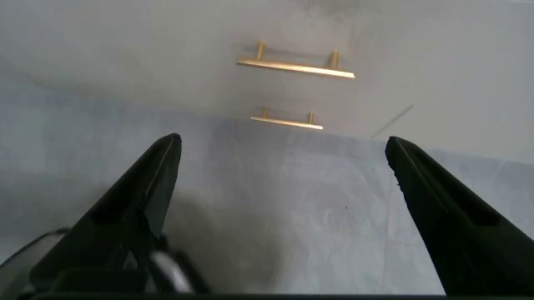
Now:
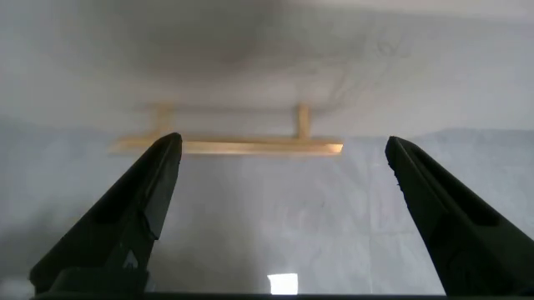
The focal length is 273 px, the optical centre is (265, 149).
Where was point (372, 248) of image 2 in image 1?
[387, 254]
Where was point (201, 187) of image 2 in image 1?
[248, 177]
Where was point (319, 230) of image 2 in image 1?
[341, 229]
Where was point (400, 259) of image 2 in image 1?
[413, 269]
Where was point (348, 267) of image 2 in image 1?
[363, 267]
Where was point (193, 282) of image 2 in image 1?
[229, 256]
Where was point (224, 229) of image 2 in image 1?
[260, 215]
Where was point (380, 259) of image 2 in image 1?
[393, 265]
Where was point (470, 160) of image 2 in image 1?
[487, 188]
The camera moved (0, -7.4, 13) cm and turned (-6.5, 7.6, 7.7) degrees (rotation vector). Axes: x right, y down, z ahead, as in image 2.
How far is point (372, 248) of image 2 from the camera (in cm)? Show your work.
In image 1: (387, 254)
Lens distortion: small
Without the rotation = (387, 254) rotated by (6.5, -7.6, -7.7) degrees = (352, 202)
Shift in y = 202 − 248 = -46 px
Pixels from centre = 202 − 149 = 53 px
Depth = (focal length × move down − pixels from centre × move ahead) ÷ shift = (273 × (-7.4) − 53 × 13) ÷ (-46) = (-2020.2 − 689) ÷ (-46) = -2709.2 ÷ (-46) = 58.9 cm
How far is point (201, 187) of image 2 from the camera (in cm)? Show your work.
In image 1: (248, 177)
Lens distortion: small
Without the rotation = (248, 177) rotated by (6.5, -7.6, -7.7) degrees = (213, 151)
Shift in y = 151 − 187 = -36 px
Pixels from centre = 151 − 149 = 2 px
Depth = (focal length × move down − pixels from centre × move ahead) ÷ shift = (273 × (-7.4) − 2 × 13) ÷ (-36) = (-2020.2 − 26) ÷ (-36) = -2046.2 ÷ (-36) = 56.8 cm
